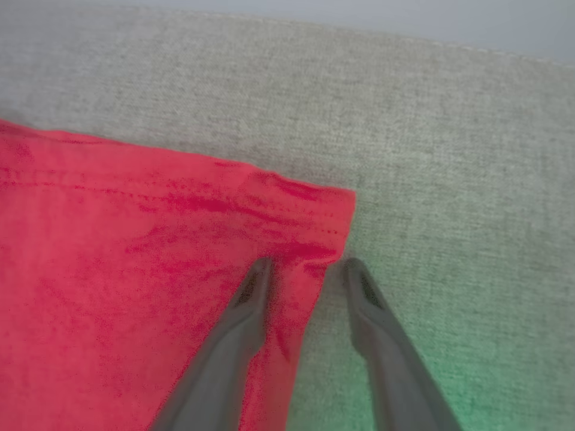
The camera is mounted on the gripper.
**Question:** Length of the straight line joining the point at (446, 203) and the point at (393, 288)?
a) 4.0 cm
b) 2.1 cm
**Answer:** a

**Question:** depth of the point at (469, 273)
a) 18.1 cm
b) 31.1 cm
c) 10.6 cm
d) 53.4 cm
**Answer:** c

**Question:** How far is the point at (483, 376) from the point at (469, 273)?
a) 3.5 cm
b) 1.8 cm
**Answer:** a

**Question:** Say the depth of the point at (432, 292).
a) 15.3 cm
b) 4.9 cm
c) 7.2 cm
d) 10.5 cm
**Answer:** d

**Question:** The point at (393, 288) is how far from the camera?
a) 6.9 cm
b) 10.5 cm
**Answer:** b

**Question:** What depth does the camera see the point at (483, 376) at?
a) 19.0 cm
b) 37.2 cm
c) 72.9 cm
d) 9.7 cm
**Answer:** d

